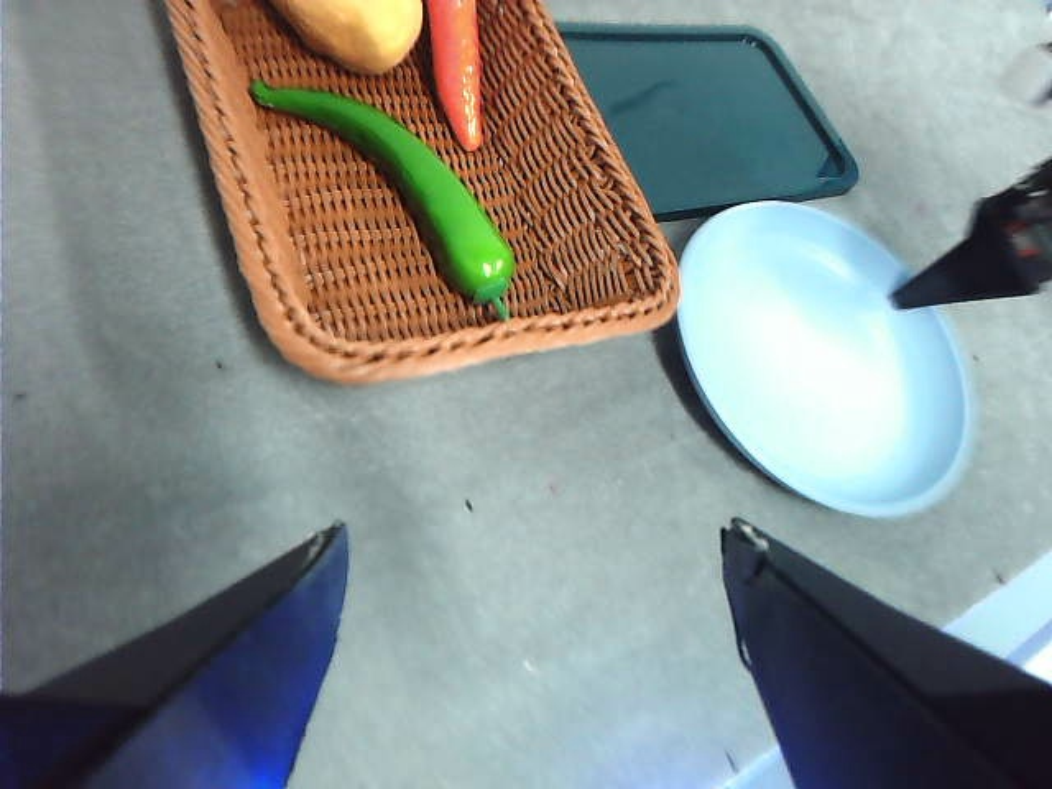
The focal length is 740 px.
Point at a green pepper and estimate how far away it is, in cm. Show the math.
Pixel: (403, 183)
Opposite edges: (305, 89), (510, 283)
Span in the image = √((510 − 305)² + (283 − 89)²) = 282 px
Actual span ≈ 14.3 cm
Depth = focal length × actual span ÷ span in the image = 740 × 14.3 ÷ 282 = 37.5 cm
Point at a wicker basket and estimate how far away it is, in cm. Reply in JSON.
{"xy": [239, 230], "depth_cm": 28.5}
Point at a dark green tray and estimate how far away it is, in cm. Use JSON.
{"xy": [707, 115], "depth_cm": 52.5}
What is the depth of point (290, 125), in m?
0.378
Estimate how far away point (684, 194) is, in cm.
47.8
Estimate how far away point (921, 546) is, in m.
0.422
